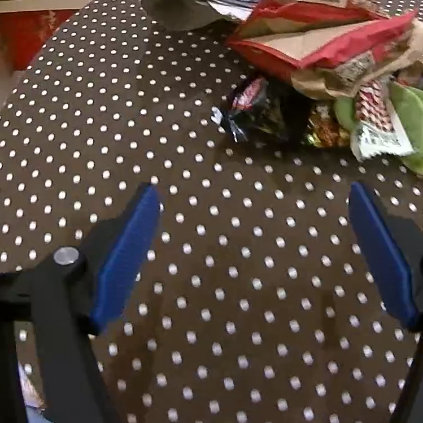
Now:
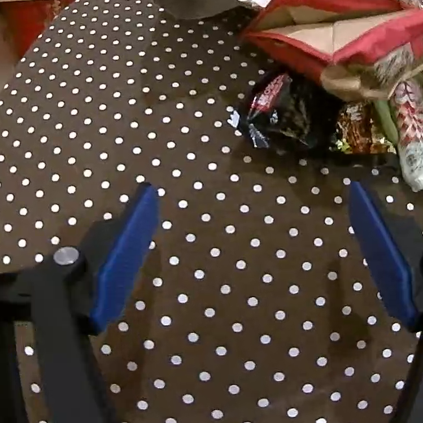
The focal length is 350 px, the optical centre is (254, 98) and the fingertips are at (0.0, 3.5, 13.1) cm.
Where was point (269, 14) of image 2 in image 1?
[248, 26]
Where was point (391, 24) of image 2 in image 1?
[354, 33]
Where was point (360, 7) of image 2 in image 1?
[329, 18]
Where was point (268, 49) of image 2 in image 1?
[248, 56]
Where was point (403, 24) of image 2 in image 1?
[365, 33]
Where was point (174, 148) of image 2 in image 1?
[166, 143]
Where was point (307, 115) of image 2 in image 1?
[281, 112]
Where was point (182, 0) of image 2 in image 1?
[173, 13]
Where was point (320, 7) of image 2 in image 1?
[293, 18]
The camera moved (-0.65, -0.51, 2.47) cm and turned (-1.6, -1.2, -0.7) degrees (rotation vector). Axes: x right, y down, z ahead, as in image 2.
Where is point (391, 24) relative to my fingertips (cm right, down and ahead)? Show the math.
Match in image 1: (354, 33)
Lens distortion: too large to triangulate
Depth ≈ 14.6 cm
Right of the camera ≈ 6.2 cm
Down from the camera ≈ -3.3 cm
From the fingertips = (right, down, depth) - fingertips = (6.2, -3.3, 14.6) - (0.0, 3.5, 13.1) = (6.2, -6.8, 1.5) cm
Would the fingertips close on that exact spot? no
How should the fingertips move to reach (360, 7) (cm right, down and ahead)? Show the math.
Match in image 1: (329, 18)
Lens distortion: too large to triangulate
Depth ≈ 15.6 cm
Right of the camera ≈ 5.0 cm
Down from the camera ≈ -4.3 cm
From the fingertips = (right, down, depth) - fingertips = (5.0, -4.3, 15.6) - (0.0, 3.5, 13.1) = (5.0, -7.8, 2.5) cm
Would the fingertips close on that exact spot? no
